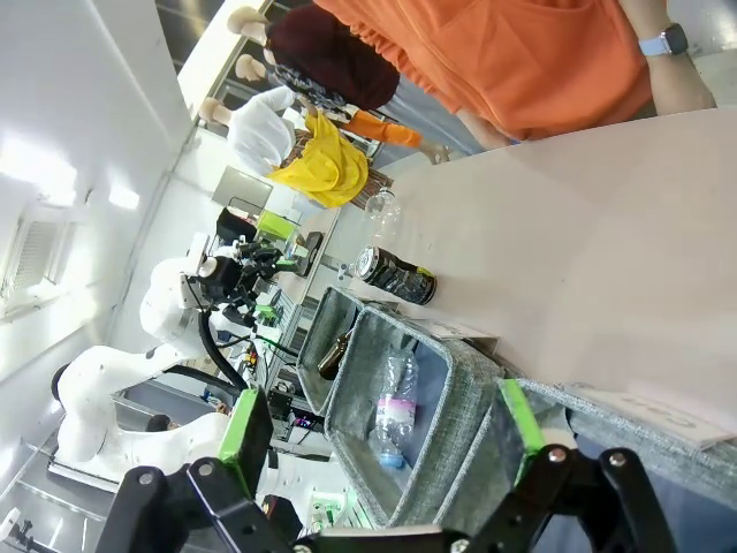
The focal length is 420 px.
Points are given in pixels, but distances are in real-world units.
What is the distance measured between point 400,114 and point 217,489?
226.5 cm

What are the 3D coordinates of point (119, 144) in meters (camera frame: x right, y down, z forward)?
(-2.172, -1.217, 3.036)

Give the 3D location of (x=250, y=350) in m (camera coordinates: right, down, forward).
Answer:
(-0.695, 0.386, 2.358)

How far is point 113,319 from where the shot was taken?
4.50 m

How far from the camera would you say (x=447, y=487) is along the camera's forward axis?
0.39 meters

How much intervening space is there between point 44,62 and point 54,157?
0.72 m

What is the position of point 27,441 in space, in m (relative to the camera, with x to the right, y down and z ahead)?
(-2.747, 1.260, 2.363)

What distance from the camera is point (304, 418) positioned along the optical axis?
2.54m

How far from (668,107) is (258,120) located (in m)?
2.26

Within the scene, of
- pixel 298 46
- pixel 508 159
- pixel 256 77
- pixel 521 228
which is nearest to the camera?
pixel 521 228

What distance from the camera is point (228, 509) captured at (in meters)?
0.08

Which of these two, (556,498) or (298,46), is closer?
(556,498)

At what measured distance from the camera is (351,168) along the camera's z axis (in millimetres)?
2535

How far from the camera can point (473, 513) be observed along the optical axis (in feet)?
1.16

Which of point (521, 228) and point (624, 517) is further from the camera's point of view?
point (521, 228)

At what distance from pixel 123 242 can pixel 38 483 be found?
2.78 metres

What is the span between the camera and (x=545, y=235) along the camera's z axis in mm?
486

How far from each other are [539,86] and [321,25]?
1573mm

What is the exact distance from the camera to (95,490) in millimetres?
2297

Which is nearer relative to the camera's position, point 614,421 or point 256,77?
point 614,421

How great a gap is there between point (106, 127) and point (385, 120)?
2.19m

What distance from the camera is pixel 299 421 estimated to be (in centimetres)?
254.6

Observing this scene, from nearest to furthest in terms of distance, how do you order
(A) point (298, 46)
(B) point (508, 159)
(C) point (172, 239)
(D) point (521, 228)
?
(D) point (521, 228) < (B) point (508, 159) < (A) point (298, 46) < (C) point (172, 239)
